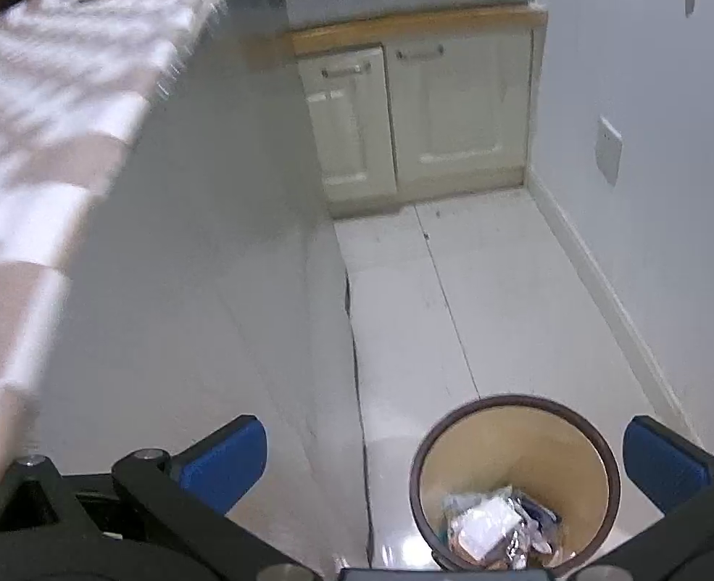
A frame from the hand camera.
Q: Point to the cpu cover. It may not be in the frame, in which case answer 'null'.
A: null
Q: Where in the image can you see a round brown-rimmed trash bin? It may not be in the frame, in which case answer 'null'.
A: column 518, row 440
